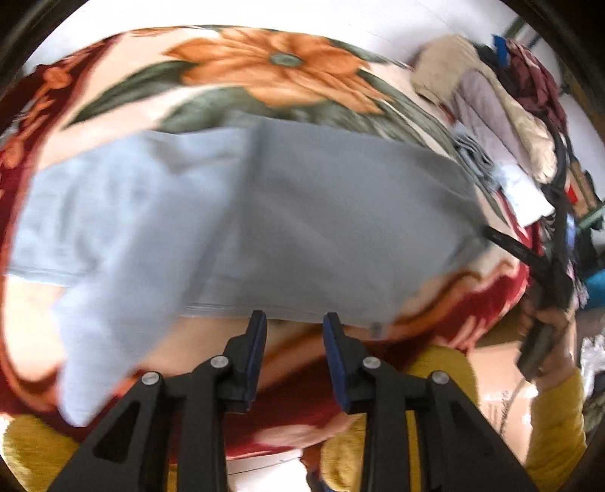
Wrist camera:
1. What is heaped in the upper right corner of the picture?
a pile of clothes
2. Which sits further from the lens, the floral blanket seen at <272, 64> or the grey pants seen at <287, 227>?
floral blanket
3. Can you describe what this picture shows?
A gray garment, apparently a pair of pants, lies on a floral blanket in front of black gripper jaws, while someone in yellow sleeves holds another black gripper at the right near a pile of clothes.
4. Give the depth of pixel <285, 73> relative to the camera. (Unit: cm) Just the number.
34.5
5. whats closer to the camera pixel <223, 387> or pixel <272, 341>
pixel <223, 387>
